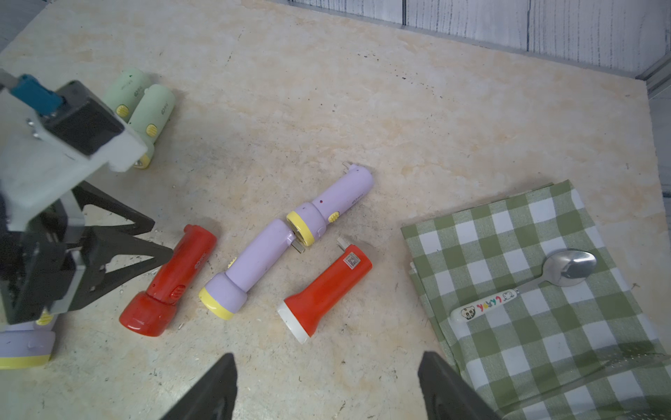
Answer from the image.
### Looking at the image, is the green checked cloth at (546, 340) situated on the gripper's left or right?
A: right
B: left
A: right

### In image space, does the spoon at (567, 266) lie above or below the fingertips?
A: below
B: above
B: above

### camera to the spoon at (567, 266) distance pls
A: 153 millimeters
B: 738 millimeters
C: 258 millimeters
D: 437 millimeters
C: 258 millimeters

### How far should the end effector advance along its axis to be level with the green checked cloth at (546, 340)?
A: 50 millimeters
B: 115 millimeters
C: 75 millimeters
B: 115 millimeters

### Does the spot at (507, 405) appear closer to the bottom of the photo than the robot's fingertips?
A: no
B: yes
B: yes

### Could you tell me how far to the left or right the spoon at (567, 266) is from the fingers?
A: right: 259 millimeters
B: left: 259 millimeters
A: right: 259 millimeters

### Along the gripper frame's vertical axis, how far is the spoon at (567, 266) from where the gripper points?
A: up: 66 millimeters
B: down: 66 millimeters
B: down: 66 millimeters

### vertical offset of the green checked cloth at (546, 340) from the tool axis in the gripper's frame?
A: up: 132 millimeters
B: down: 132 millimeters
B: down: 132 millimeters

